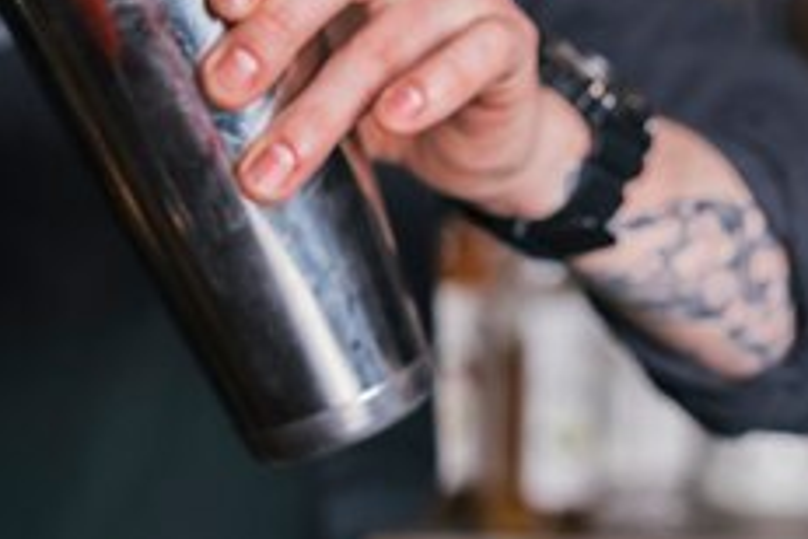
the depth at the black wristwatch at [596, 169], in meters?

around 1.368 m

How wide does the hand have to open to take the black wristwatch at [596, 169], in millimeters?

around 53 mm

